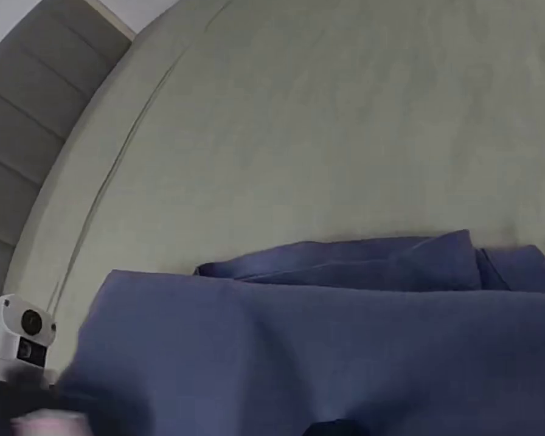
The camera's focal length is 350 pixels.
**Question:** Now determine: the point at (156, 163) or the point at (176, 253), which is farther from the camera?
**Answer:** Looks like the point at (156, 163).

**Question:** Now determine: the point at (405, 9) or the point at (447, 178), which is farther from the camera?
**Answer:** Looks like the point at (405, 9).

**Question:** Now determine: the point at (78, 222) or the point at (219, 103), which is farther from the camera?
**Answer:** Looks like the point at (78, 222).

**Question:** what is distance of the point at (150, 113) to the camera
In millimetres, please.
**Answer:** Roughly 428 mm.

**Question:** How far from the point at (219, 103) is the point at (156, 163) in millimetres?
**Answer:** Close to 83 mm.

